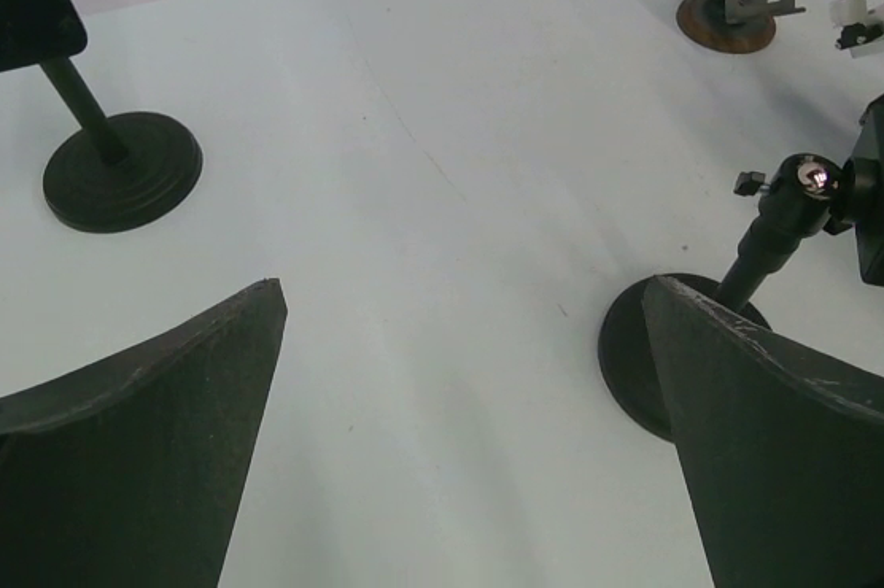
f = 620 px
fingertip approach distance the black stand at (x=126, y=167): 9 in
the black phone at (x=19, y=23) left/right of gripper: left
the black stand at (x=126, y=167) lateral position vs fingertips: left 10 in
